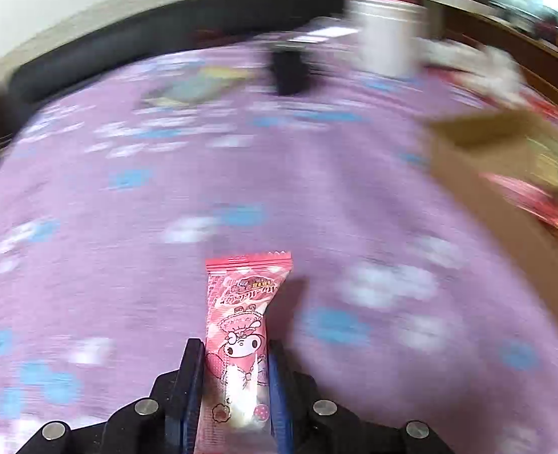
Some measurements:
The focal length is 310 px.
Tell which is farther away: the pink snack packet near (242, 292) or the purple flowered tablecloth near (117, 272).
the purple flowered tablecloth

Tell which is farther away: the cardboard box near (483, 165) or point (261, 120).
point (261, 120)

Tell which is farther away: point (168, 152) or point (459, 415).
point (168, 152)

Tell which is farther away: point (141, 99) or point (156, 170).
point (141, 99)

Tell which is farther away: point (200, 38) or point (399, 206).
point (200, 38)

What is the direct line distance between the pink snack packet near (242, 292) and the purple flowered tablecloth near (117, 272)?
3.6 in

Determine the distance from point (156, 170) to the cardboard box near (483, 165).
11.0 in

